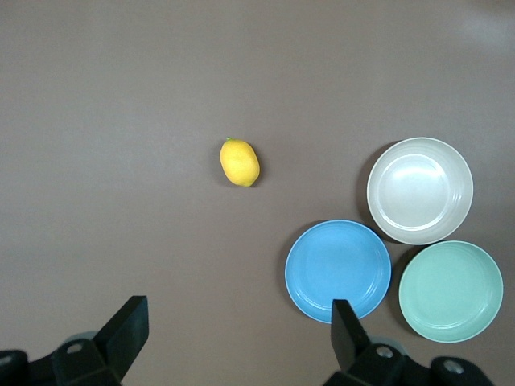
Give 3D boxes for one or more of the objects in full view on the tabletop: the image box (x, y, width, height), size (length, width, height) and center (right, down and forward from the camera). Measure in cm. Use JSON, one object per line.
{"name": "white plate", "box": [367, 138, 106, 106], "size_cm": [19.3, 19.3, 2.1], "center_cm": [30.2, -0.4, 58.1]}

